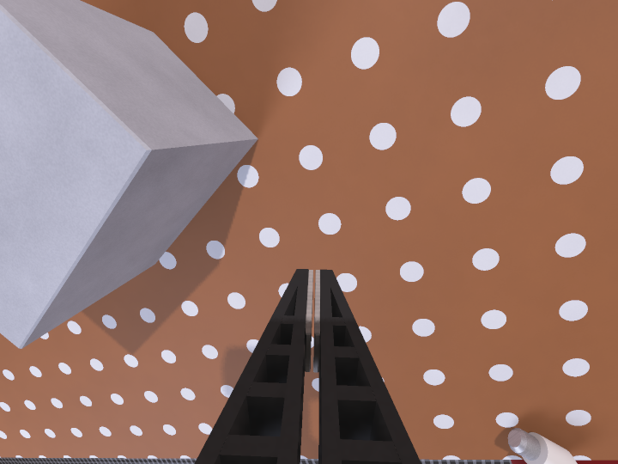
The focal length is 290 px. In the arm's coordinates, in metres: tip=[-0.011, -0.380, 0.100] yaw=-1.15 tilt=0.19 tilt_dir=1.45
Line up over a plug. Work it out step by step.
Plug: at (537, 448)
Going straight down, the gripper lands at: (337, 220)
Offset right in the image ≈ 0.133 m
Offset up in the image ≈ -0.134 m
Image right, in the arm's axes = (cos(yaw), sin(yaw)) = (cos(-1.15), sin(-1.15)) = (0.408, -0.913)
Image up, in the arm's axes = (-sin(yaw), cos(yaw)) = (0.913, 0.408)
Move = offset right × image right + offset up × image up = 0.133 × (0.408, -0.913) + (-0.134) × (0.913, 0.408) = (-0.068, -0.176) m
New position = tip + move = (-0.011, -0.380) + (-0.068, -0.176) = (-0.079, -0.556) m
Distance to move = √((-0.068)² + (-0.176)²) = 0.189 m
Lined up before the move (within 0.02 m)? 0.189 ≥ 0.02, so no
